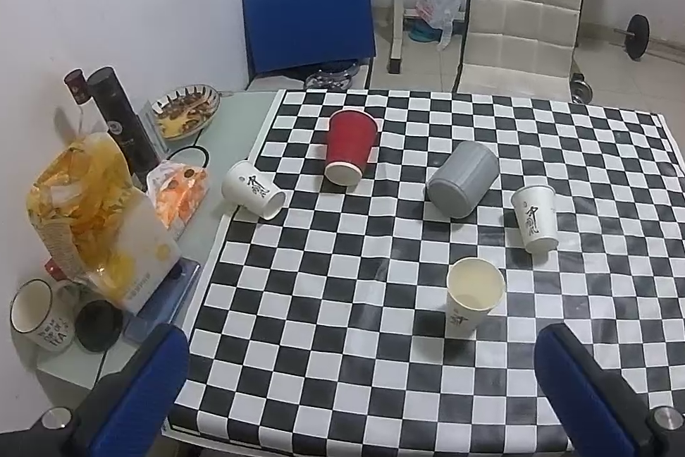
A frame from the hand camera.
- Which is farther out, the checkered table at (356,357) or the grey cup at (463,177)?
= grey cup
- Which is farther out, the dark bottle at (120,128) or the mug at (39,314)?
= dark bottle
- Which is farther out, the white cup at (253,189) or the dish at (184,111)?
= dish
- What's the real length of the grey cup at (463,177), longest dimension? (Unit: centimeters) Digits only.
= 12.6
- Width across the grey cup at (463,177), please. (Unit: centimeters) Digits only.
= 8.2
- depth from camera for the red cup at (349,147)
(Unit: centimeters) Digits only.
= 70.9
